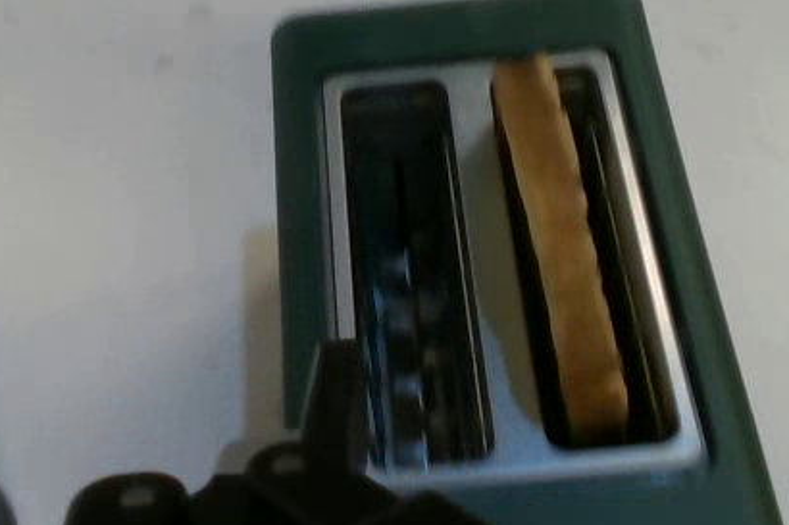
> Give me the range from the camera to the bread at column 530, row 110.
Around 13.2 inches
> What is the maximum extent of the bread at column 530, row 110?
Around 4.4 inches
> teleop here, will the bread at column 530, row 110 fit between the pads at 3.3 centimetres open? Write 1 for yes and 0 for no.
1
